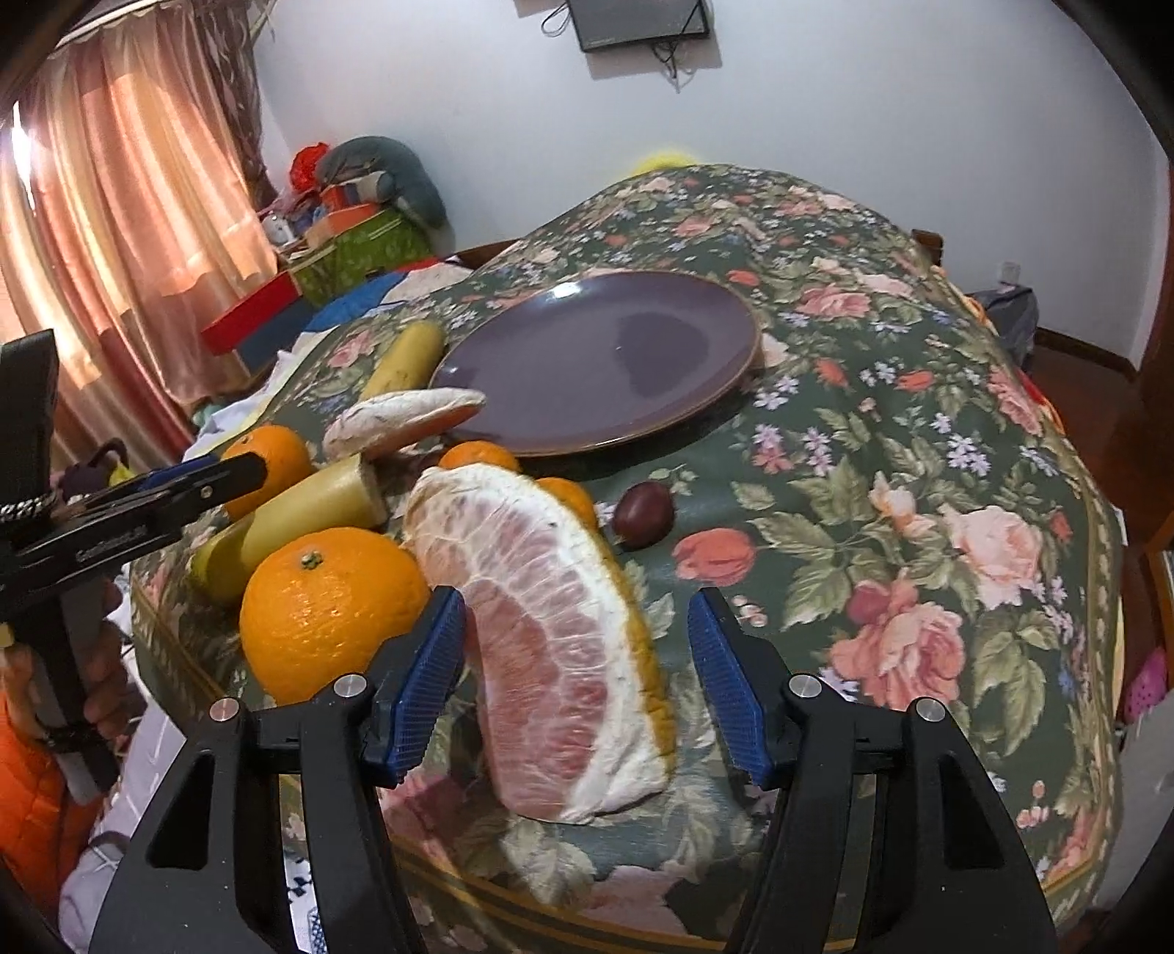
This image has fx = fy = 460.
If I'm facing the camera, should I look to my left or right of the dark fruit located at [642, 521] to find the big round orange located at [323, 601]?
Right
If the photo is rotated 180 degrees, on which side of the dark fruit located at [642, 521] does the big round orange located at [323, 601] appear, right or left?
Right
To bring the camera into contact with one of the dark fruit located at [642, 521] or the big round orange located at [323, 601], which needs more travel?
The dark fruit
